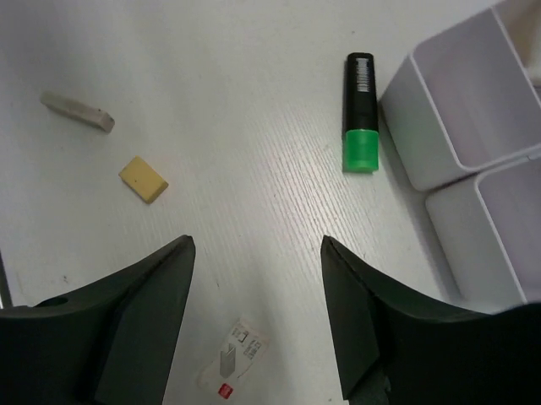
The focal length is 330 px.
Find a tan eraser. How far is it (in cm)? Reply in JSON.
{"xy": [144, 180], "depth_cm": 26.2}
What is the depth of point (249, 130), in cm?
28.3
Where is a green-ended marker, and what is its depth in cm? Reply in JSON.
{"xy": [358, 115], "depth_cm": 27.1}
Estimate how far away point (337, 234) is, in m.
0.270
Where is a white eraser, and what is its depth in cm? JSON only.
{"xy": [234, 362], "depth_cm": 23.9}
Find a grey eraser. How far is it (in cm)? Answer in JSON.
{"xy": [79, 110], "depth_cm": 26.3}
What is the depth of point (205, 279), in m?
0.262
